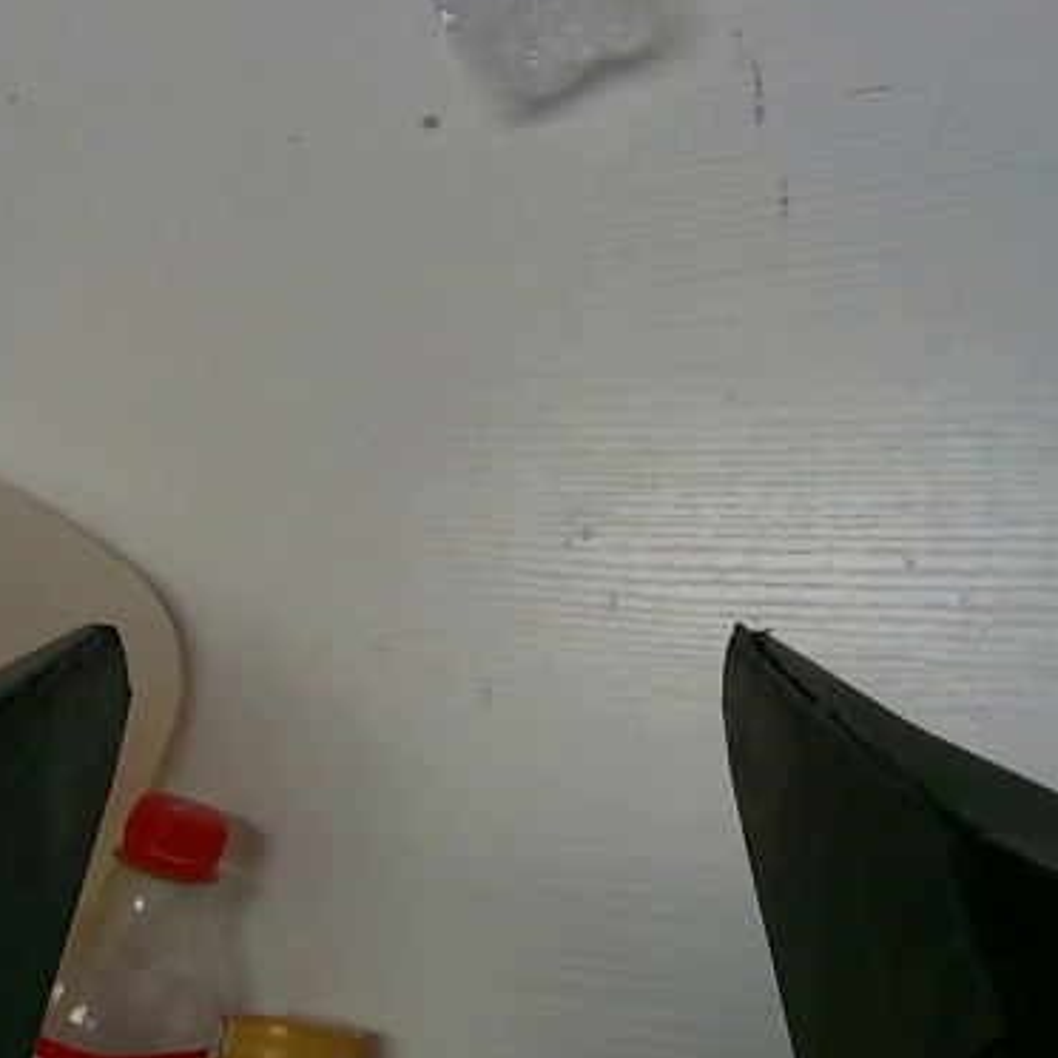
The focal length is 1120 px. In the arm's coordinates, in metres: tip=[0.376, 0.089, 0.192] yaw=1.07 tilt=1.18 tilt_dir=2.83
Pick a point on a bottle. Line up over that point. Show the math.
Bottle: at (132, 1028)
Spot straight below the gripper: (714, 742)
Offset right in the image ≈ -0.160 m
Offset up in the image ≈ -0.079 m
Image right, in the arm's axes = (cos(yaw), sin(yaw)) = (cos(1.07), sin(1.07)) = (0.480, 0.877)
Image up, in the arm's axes = (-sin(yaw), cos(yaw)) = (-0.877, 0.480)
Move = offset right × image right + offset up × image up = -0.160 × (0.480, 0.877) + (-0.079) × (-0.877, 0.480) = (-0.008, -0.178) m
Goal = tip + move = (0.376, 0.089) + (-0.008, -0.178) = (0.368, -0.089) m
Distance to move = √((-0.008)² + (-0.178)²) = 0.178 m
Lined up to begin with (within 0.02 m)? 0.178 ≥ 0.02, so no
